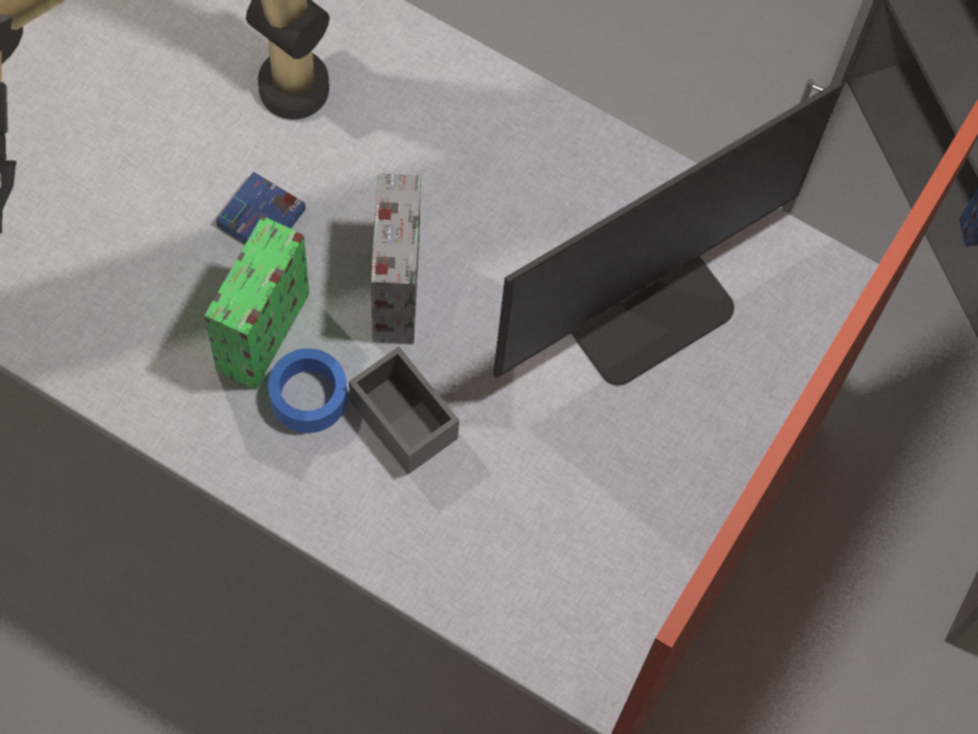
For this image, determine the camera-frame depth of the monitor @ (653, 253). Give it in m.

2.73 meters

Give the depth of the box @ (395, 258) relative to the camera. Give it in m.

2.70 meters

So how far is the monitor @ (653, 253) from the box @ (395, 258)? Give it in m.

0.34 meters

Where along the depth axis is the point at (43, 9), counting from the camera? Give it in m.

2.48 meters

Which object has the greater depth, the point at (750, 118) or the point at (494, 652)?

the point at (750, 118)

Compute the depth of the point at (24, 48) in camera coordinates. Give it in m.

3.03 meters

